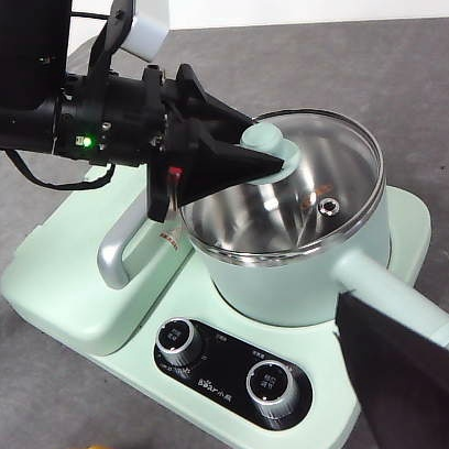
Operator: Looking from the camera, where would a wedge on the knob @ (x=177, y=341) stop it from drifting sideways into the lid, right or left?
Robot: Right
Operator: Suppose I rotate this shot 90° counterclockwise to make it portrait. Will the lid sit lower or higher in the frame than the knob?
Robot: Higher
